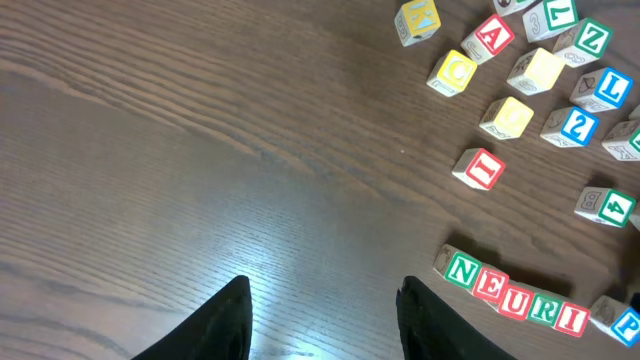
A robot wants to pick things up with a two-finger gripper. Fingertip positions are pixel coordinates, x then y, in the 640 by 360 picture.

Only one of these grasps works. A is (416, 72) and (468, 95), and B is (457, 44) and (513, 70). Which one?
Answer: A

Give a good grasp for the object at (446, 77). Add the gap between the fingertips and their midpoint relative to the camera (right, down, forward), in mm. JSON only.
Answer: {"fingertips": [[423, 64], [469, 89]], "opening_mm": 53, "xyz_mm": [124, -104, 324]}

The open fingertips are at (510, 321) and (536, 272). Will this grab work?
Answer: Yes

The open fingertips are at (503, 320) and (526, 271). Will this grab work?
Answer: Yes

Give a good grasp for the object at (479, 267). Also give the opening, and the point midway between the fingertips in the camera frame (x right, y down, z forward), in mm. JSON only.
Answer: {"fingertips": [[489, 315], [512, 268]], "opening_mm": 55, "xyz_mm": [188, 117, 339]}

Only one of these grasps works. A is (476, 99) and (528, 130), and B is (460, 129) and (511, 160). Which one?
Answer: A

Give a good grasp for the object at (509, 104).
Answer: [[466, 103], [528, 142]]

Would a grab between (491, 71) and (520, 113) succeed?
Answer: No

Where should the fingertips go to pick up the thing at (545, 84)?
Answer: [[513, 54], [543, 95]]

